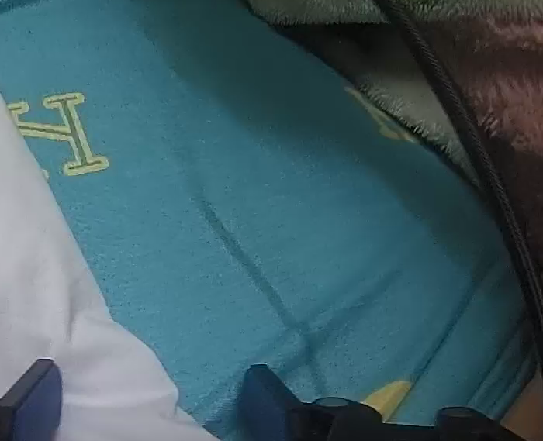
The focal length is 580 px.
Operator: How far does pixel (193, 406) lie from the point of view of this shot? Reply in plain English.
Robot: Its depth is about 0.162 m.
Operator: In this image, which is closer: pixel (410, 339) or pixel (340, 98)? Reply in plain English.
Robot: Should be pixel (410, 339).
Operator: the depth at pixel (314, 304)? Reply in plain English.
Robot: 0.200 m or so.
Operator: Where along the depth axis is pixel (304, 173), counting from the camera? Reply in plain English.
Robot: Maybe 0.244 m.
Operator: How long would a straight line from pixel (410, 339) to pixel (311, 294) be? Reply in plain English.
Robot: Best guess: 0.042 m.
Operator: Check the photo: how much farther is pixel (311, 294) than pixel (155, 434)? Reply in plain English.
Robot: 0.058 m farther.
